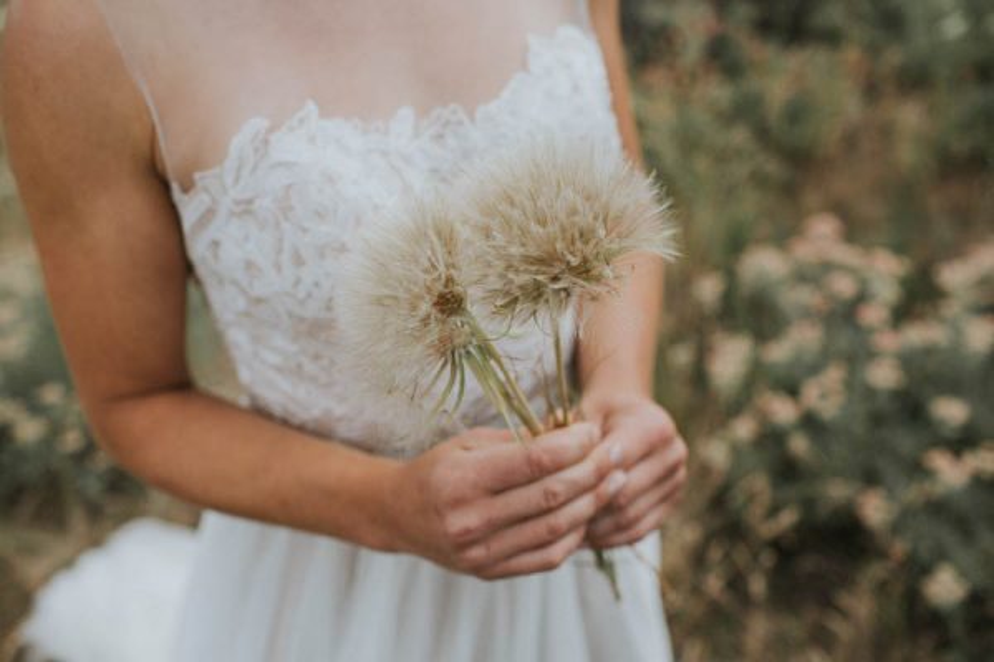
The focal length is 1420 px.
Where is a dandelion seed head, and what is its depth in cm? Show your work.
Location: (562, 225)
Edge pixels: (477, 254), (660, 192)
Size in pixels = sqrt((660 - 477)**2 + (254 - 192)**2) = 193 px
Real size ~ 9.4 cm
Depth = focal length * real size / size in pixels = 1420 * 9.4 / 193 = 69.2 cm
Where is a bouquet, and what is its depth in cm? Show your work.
Location: (499, 278)
Edge pixels: (373, 381), (635, 169)
Size in pixels = sqrt((635 - 373)**2 + (381 - 169)**2) = 337 px
Real size ~ 16.6 cm
Depth = focal length * real size / size in pixels = 1420 * 16.6 / 337 = 69.9 cm
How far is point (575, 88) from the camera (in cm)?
94.7
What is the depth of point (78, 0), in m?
0.803
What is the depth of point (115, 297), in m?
0.872
